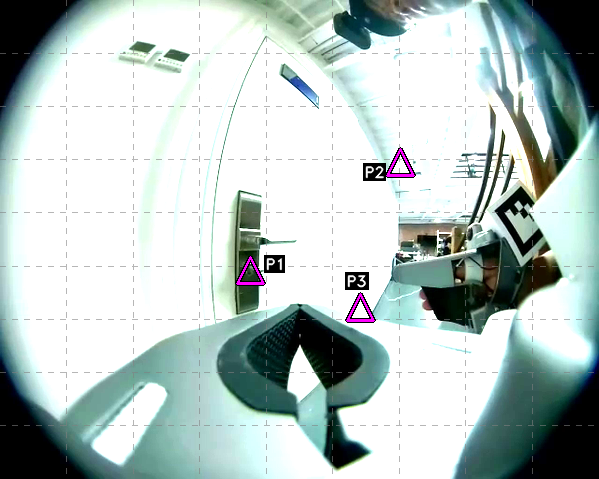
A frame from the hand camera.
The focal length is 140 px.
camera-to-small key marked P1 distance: 0.4 meters
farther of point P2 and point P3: Point P2
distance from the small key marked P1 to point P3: 1.2 meters
